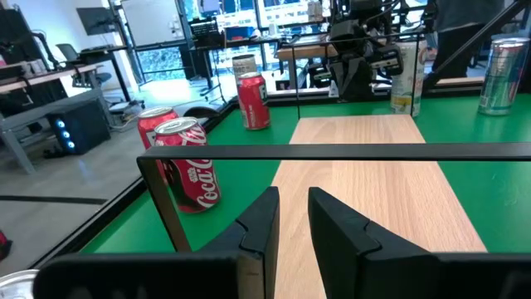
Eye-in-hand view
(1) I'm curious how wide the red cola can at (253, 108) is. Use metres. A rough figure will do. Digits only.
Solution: 0.06
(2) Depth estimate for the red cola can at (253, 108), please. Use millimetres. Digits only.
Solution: 600
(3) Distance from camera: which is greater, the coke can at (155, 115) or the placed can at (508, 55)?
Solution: placed can
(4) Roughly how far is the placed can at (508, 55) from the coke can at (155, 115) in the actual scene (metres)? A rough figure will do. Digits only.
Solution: 0.63
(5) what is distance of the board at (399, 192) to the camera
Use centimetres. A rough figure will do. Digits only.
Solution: 28
